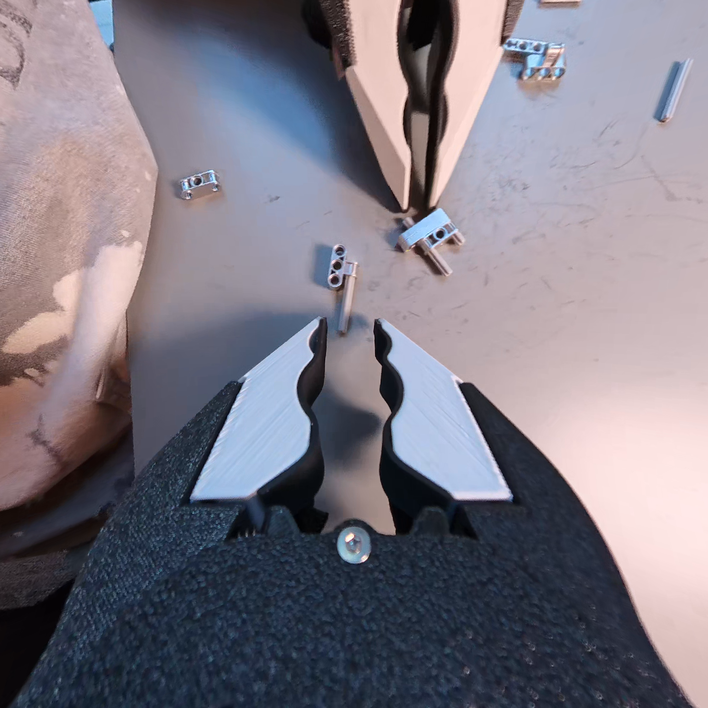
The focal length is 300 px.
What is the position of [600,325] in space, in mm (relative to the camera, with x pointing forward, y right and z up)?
(157, 130, 15)

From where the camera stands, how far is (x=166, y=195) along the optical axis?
17.5 centimetres

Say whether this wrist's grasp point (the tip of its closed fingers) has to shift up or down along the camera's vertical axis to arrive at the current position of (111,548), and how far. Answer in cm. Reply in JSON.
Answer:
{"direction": "down", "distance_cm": 5.0}

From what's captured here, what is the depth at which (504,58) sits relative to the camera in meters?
0.18

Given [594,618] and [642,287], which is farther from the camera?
[642,287]

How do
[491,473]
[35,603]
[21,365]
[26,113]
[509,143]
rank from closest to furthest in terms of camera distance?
1. [491,473]
2. [26,113]
3. [21,365]
4. [509,143]
5. [35,603]

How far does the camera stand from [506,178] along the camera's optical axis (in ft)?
0.55

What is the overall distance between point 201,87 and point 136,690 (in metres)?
0.26

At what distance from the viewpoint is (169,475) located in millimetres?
67

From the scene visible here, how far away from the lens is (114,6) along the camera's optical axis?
0.19 meters

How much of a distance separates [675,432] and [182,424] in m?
0.25

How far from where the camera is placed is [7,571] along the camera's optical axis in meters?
0.37

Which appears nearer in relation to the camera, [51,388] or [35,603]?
[51,388]

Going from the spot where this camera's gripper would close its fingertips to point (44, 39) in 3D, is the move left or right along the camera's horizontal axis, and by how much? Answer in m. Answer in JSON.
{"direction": "left", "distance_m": 0.137}

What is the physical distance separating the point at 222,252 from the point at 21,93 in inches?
3.68

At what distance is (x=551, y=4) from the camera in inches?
7.11

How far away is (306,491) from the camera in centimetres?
7.2

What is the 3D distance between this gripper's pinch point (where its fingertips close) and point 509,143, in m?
0.14

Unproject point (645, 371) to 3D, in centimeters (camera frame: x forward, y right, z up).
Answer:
(15.3, 15.0, -0.9)

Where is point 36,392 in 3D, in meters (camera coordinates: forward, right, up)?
(0.153, -0.163, -0.020)

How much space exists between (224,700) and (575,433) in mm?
171

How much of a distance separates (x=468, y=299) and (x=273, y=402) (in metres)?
0.12

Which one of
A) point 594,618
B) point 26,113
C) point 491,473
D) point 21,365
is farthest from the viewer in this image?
point 21,365

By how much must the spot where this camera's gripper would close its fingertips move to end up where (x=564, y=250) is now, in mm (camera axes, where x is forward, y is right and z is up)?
(10, 115, 42)

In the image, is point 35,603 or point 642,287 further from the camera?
point 35,603

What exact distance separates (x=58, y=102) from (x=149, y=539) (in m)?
0.19

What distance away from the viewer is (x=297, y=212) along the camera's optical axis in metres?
0.17
